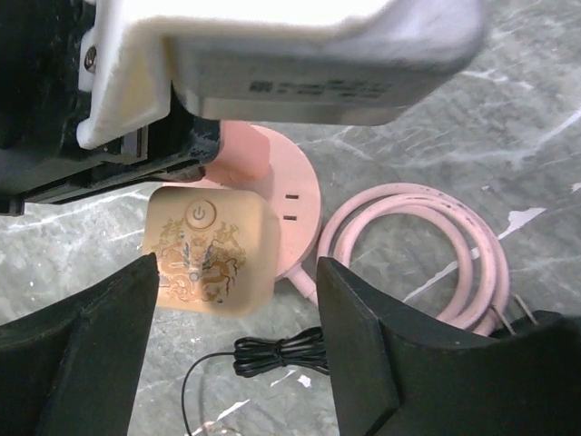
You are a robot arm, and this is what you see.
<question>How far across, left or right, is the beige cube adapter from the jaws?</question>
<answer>Left: 1.2 centimetres.</answer>
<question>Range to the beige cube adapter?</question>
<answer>17.6 centimetres.</answer>
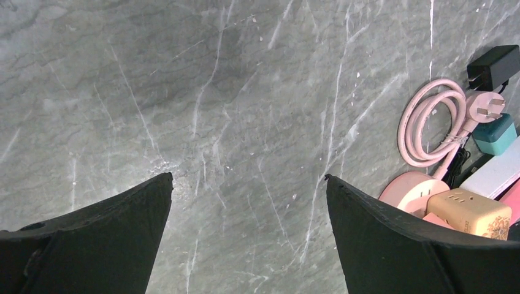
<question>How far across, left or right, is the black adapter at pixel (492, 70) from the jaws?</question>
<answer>Right: 27.2 centimetres.</answer>
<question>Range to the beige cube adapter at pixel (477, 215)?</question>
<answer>27.3 centimetres.</answer>
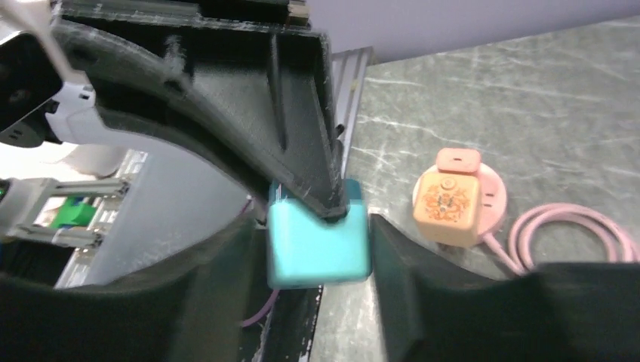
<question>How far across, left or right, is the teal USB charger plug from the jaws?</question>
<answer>Right: 0.3 centimetres.</answer>
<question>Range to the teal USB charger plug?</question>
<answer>12.7 centimetres.</answer>
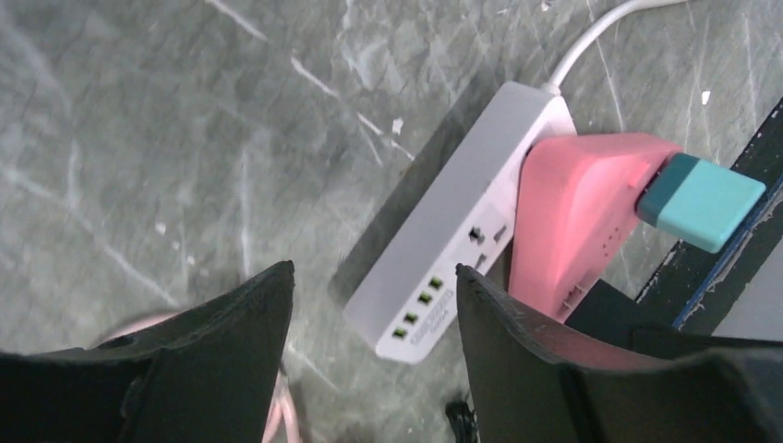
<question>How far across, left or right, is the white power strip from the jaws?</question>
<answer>Right: 3.7 centimetres.</answer>
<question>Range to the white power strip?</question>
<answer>19.4 centimetres.</answer>
